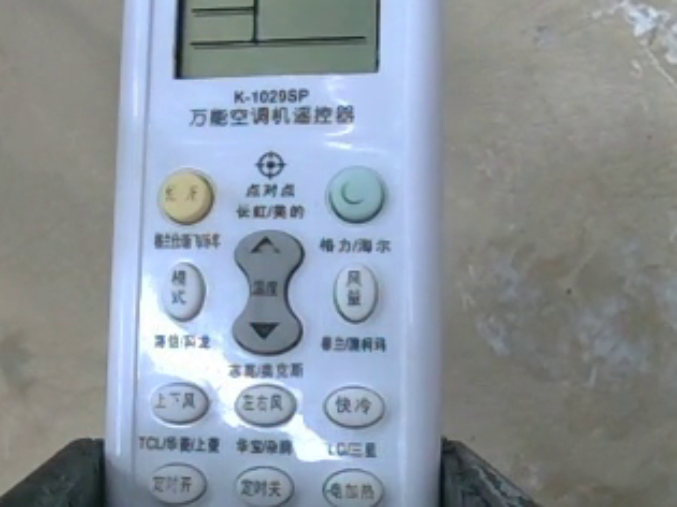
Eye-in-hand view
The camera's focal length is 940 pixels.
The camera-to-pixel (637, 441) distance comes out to 200 millimetres.
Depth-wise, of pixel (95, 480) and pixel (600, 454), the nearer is pixel (95, 480).
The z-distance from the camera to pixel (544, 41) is 228 millimetres.
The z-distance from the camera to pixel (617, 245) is 210 millimetres.
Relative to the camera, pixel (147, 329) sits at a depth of 133 millimetres.
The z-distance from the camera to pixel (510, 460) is 212 millimetres.
